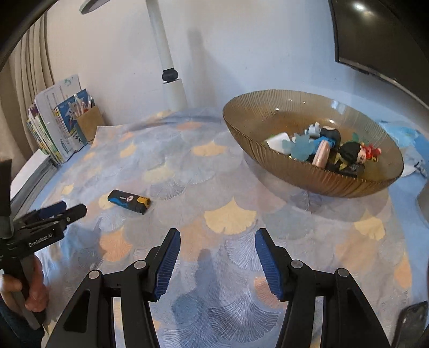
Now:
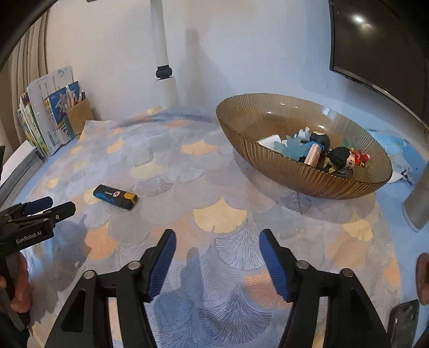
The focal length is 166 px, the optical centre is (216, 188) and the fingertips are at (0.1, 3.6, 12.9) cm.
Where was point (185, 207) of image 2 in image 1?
[196, 210]
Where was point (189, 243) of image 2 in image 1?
[200, 245]
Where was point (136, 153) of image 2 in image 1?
[148, 157]
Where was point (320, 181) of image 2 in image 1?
[327, 181]
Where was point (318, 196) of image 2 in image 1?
[328, 195]
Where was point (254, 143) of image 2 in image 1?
[259, 145]
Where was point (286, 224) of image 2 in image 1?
[295, 224]
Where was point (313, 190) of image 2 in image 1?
[322, 189]
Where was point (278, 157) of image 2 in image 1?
[284, 159]
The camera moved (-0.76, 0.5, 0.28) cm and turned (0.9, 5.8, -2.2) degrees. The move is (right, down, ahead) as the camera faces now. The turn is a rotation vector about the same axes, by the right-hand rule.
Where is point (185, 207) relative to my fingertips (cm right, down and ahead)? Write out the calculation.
Same point in image 1: (196, 210)
Lens distortion: small
Corrected for the turn = (196, 210) rotated by (-0.9, -5.8, 2.2) degrees = (178, 212)
Disparity in x = 178 - 185 = -7 px, too small to triangulate
Depth by eye ≈ 18.1 cm
Right of the camera = (x - centre x) * depth / focal length = (185 - 216) * 18.1 / 166 = -3.4 cm
Down from the camera = (y - centre y) * depth / focal length = (207 - 188) * 18.1 / 166 = 2.1 cm
From the fingertips = (right, down, depth) - fingertips = (-3.4, 2.1, 18.1) - (0.1, 3.6, 12.9) = (-3.5, -1.5, 5.2) cm
Between the fingers? no
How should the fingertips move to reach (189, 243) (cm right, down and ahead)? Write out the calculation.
Same point in image 1: (200, 245)
Lens distortion: small
Corrected for the turn = (200, 245) rotated by (-0.9, -5.8, 2.2) degrees = (180, 248)
Disparity in x = 180 - 189 = -9 px, too small to triangulate
Depth by eye ≈ 14.8 cm
Right of the camera ≈ -2.5 cm
Down from the camera ≈ 5.1 cm
From the fingertips = (right, down, depth) - fingertips = (-2.5, 5.1, 14.8) - (0.1, 3.6, 12.9) = (-2.6, 1.5, 1.9) cm
Between the fingers? no
